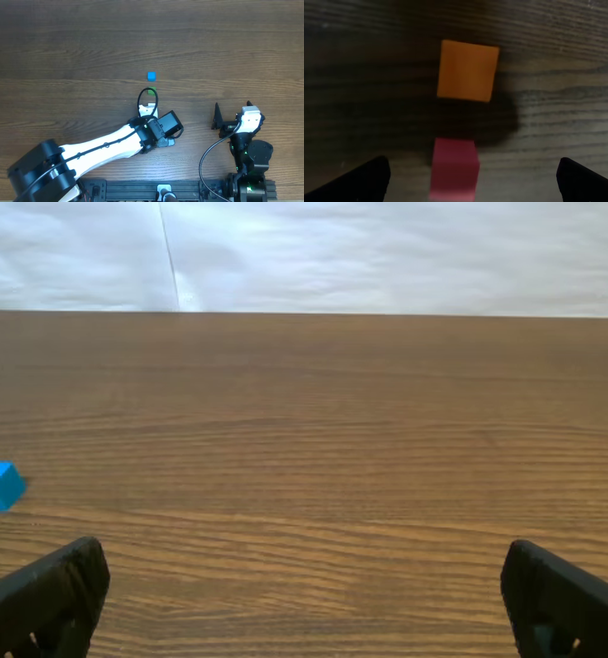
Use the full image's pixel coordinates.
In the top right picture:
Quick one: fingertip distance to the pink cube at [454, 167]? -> 10 mm
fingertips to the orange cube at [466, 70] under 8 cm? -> yep
